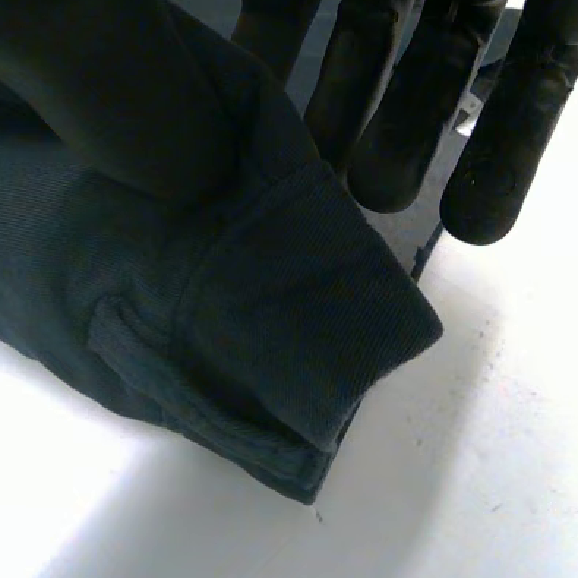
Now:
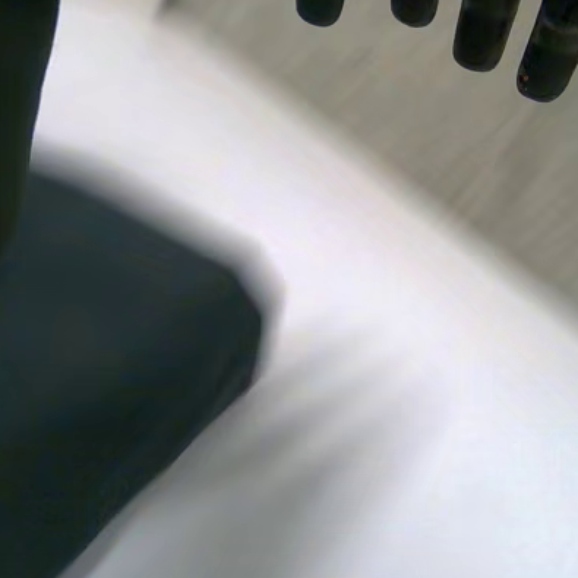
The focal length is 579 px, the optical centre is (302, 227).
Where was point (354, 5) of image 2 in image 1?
out of view
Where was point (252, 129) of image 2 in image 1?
out of view
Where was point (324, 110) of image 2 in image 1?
out of view
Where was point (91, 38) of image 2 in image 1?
out of view
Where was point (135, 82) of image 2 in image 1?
out of view
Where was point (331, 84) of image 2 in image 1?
out of view
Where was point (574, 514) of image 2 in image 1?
out of view
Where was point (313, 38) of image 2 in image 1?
out of view
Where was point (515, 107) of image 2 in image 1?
out of view
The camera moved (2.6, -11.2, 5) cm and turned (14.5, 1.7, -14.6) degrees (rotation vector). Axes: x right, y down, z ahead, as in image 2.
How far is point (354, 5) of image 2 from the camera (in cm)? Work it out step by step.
Match in image 1: out of view, so can't triangulate
Depth by eye ≈ 72.0 cm
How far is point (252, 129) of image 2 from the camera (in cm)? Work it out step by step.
Match in image 1: out of view, so can't triangulate
Depth by eye ≈ 63.8 cm
